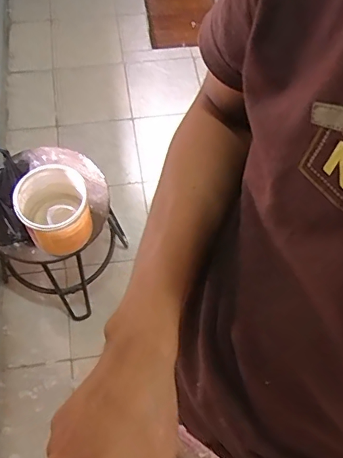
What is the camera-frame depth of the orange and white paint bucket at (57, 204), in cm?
108.4
